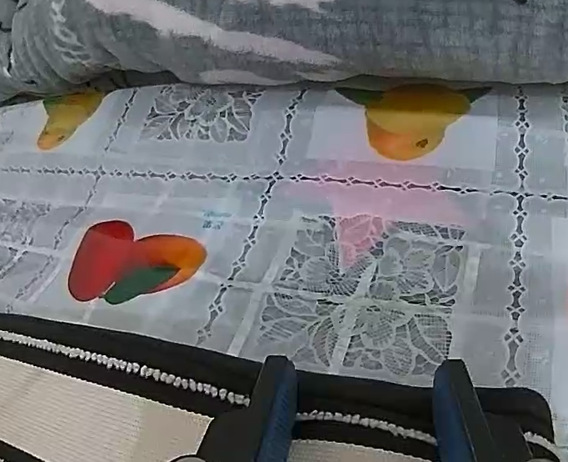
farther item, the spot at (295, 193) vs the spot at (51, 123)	The spot at (51, 123)
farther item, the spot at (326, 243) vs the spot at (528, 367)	The spot at (326, 243)
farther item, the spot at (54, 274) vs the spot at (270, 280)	The spot at (54, 274)
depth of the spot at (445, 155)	23.5 centimeters
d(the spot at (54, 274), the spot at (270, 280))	12.5 centimeters
